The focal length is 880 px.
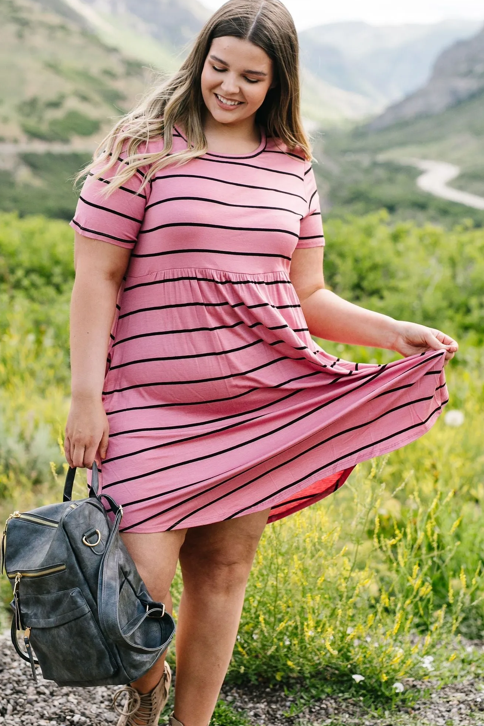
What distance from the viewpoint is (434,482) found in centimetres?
415

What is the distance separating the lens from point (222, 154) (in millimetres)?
2100

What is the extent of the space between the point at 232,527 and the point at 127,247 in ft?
2.37

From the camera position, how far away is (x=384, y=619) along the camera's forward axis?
3.00 metres

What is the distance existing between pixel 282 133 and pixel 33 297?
18.8ft

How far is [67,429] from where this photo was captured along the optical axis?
2024 millimetres

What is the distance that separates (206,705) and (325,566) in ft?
2.54

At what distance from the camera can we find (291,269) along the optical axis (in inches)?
93.0

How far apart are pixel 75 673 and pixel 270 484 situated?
0.62m

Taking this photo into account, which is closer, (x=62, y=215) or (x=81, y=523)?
(x=81, y=523)

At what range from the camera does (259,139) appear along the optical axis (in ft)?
7.33

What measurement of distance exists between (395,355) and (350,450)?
3111mm

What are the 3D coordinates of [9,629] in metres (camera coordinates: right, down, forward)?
(-0.85, 0.97, 3.26)

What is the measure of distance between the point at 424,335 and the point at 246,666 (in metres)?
1.22

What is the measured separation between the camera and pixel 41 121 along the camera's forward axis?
71500 mm

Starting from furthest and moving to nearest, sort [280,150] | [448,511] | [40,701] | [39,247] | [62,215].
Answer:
1. [62,215]
2. [39,247]
3. [448,511]
4. [40,701]
5. [280,150]

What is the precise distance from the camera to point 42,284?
24.9 ft

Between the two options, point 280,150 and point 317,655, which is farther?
point 317,655

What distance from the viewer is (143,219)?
2007 millimetres

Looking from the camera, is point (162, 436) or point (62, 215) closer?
point (162, 436)

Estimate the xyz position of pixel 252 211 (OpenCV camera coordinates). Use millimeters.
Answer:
(26, -359, 2064)

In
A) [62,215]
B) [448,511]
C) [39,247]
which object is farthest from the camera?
[62,215]

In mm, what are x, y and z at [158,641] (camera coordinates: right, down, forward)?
(-188, 622, 1997)
